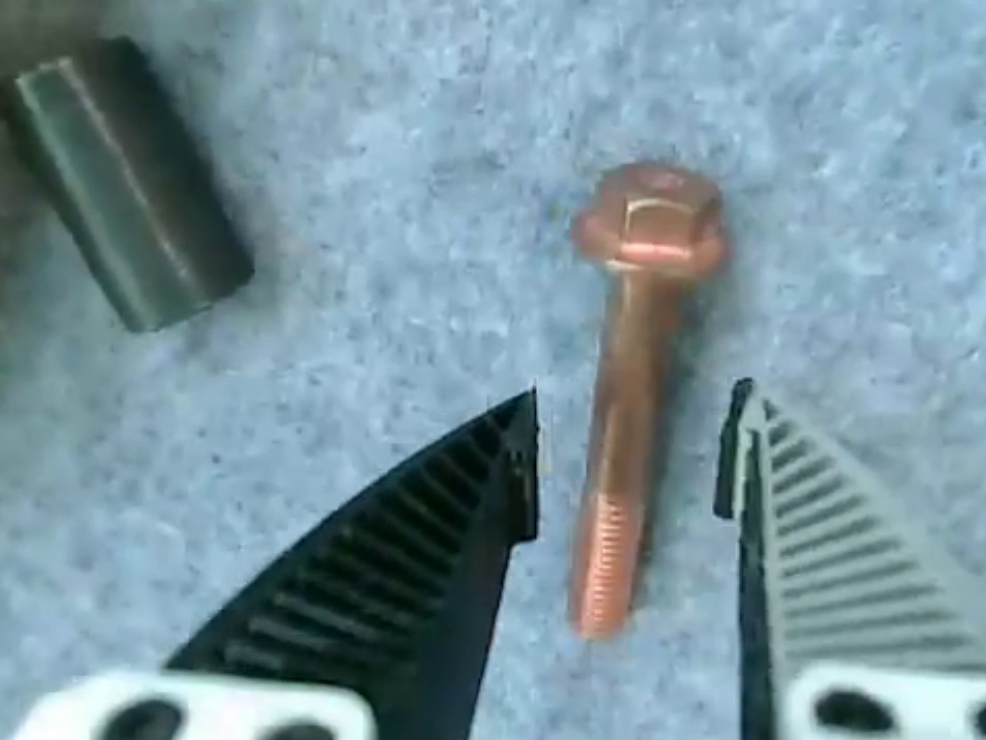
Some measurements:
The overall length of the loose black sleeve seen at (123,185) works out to 3.4 cm.
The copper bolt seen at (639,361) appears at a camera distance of 12.5 cm.
